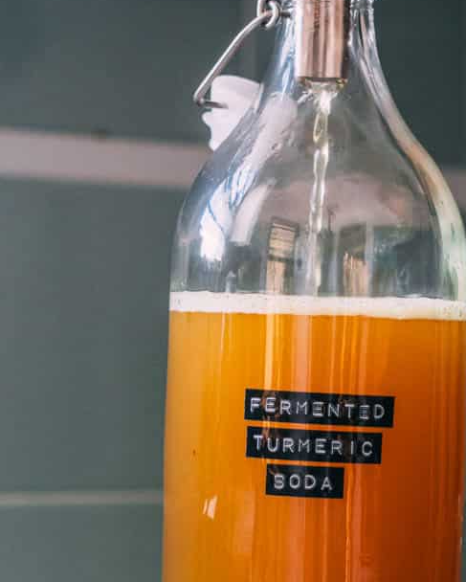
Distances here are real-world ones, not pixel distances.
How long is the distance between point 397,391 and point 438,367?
1.0 inches

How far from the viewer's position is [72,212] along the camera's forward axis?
3.96ft

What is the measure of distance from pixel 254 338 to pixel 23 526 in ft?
1.63

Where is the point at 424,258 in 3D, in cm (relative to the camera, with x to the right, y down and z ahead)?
(8, -1, 75)

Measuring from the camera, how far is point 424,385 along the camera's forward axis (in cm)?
74

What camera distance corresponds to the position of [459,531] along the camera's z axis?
30.6 inches

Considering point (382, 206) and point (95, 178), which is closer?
point (382, 206)

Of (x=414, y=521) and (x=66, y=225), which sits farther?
(x=66, y=225)

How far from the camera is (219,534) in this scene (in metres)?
0.75

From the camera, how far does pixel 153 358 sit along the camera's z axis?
1232 millimetres

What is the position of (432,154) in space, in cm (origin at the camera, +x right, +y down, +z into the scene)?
(15, -10, 136)

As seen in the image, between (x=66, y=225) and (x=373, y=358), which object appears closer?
(x=373, y=358)

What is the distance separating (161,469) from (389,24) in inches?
14.6

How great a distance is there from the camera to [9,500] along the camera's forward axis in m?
1.18

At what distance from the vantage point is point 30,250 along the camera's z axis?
119 cm

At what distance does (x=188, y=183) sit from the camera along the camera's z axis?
4.13 feet

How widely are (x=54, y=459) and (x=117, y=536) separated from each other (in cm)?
7

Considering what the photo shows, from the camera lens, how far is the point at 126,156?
1.22 metres

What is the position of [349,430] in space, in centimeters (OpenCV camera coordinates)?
(5, 6, 73)

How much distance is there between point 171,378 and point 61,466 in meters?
0.43

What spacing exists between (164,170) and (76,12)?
12 cm
